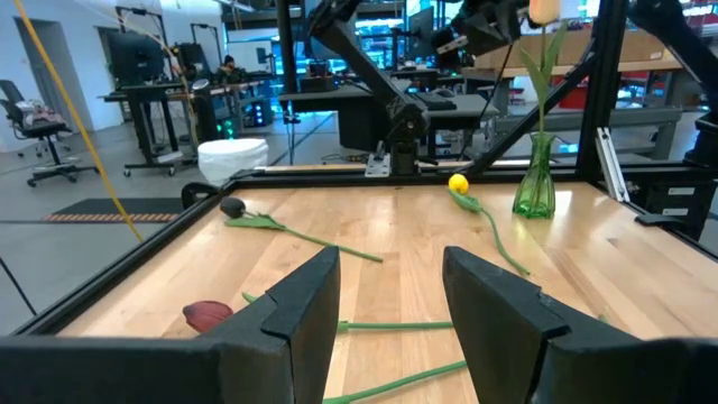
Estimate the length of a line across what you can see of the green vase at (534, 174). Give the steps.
Actual span ≈ 13.1 cm
Edges: (534, 135), (534, 218)
Apparent span = 218 - 135 = 83 px
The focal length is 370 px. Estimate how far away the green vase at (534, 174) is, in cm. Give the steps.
Distance = focal length × actual span / apparent span = 370 × 13.1 / 83 = 58.4 cm
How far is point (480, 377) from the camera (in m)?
0.09
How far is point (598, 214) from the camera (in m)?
0.58
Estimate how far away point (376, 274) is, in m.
0.45
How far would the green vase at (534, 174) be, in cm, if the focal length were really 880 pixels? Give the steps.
Distance = focal length × actual span / apparent span = 880 × 13.1 / 83 = 138.9 cm
